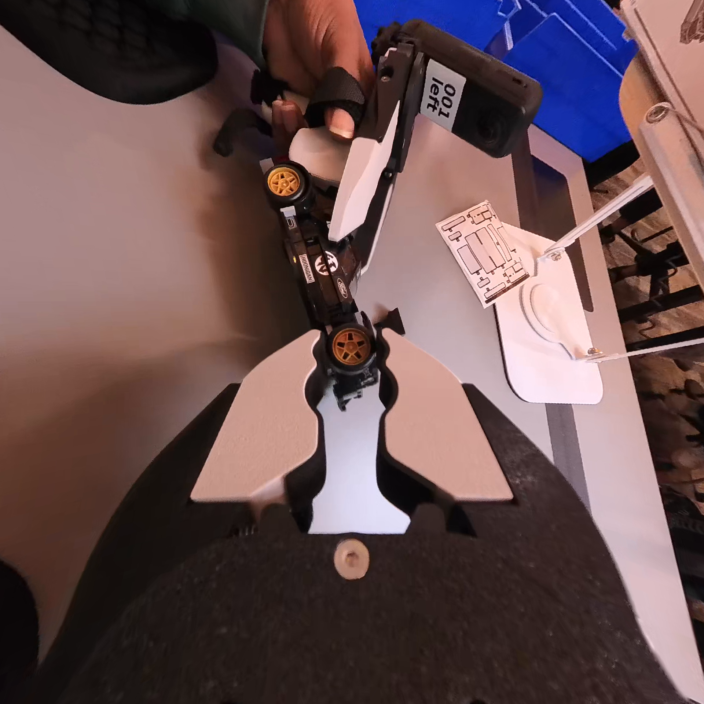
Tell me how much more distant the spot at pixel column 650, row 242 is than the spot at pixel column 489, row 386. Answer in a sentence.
The gap is 84.0 inches.
